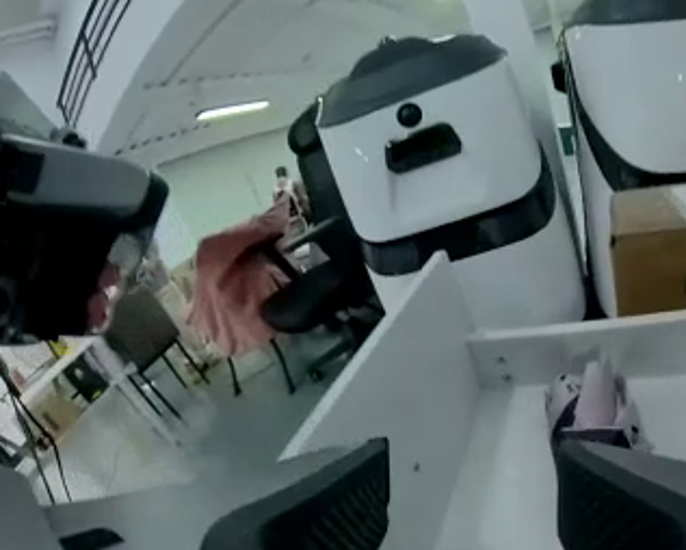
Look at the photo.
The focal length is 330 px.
Does the gap between the lens and the point at (591,412) exceed 500mm?

No.

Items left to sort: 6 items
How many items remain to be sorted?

6 items

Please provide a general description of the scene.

The photo shows a tilted view of an indoor room, with the dark gripper fingers at the bottom edge near a white open-topped compartment holding a crumpled item. Large white and black machines stand behind the compartment, and a cardboard box is at the right. In the background, there are chairs, one of them draped with a reddish-pink cloth, and a lit ceiling light.

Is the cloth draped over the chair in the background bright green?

No, the cloth is reddish-pink.

Roughly how far is pixel (596,369) from the point at (591,412) in the actual scene? Answer in millimeters.

44mm.

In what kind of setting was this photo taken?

An indoor workspace or laboratory

how far away is pixel (252,265) from the camera in this shot
Answer in millimeters.

1644mm.

Is pixel (596,369) or is pixel (559,237) the farther one from the camera?

Pixel (559,237).

